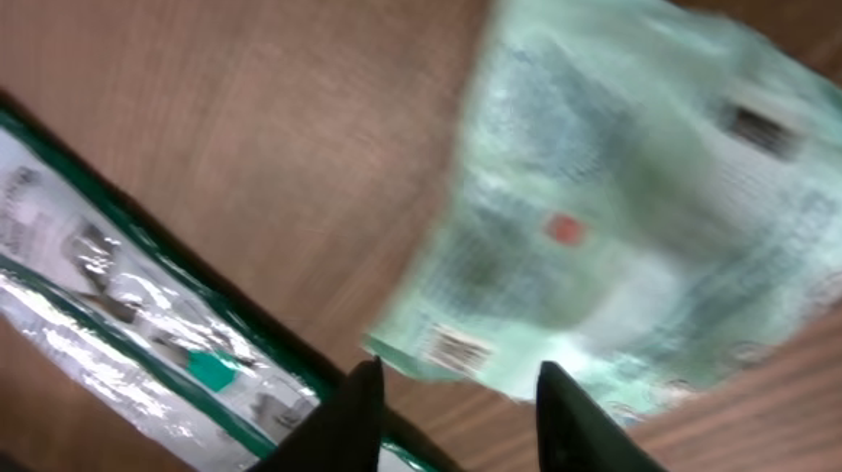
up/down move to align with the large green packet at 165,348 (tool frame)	6.7 centimetres down.
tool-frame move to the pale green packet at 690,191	4.4 centimetres right, 3.7 centimetres up, 1.1 centimetres forward.
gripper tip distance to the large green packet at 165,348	16.8 centimetres.
